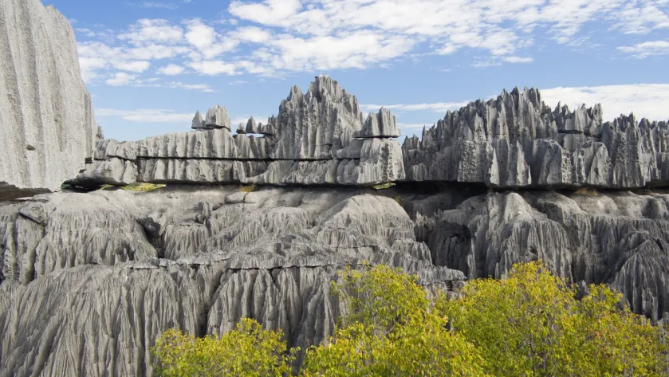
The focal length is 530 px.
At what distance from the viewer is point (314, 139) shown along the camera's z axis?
44191 mm

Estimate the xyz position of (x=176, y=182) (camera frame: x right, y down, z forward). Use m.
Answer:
(-13.56, -0.55, 45.11)

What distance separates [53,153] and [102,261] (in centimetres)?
2418

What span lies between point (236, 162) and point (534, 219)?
24682 millimetres

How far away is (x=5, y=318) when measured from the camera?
77.0 feet

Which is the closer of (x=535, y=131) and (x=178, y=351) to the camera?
(x=178, y=351)

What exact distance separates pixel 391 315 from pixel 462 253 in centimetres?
2011

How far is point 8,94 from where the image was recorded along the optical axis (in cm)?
817

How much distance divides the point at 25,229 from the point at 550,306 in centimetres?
2846

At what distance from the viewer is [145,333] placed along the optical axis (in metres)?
22.6

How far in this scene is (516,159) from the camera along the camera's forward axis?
36818 mm

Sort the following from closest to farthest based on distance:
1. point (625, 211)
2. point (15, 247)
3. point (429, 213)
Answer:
1. point (15, 247)
2. point (625, 211)
3. point (429, 213)

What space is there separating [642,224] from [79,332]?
3049 centimetres

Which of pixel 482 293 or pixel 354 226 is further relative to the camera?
pixel 354 226

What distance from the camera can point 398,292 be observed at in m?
16.6

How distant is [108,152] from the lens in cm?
4279

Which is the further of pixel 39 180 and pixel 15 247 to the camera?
pixel 15 247

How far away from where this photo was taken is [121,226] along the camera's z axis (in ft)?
119

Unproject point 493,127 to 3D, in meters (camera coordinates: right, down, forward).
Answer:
(12.52, -4.85, 41.81)

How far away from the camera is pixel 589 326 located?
15585mm

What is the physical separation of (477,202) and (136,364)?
25377mm

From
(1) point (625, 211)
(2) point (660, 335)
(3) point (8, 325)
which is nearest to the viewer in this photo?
(2) point (660, 335)

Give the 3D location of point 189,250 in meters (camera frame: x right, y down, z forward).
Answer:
(-10.00, 4.28, 36.23)
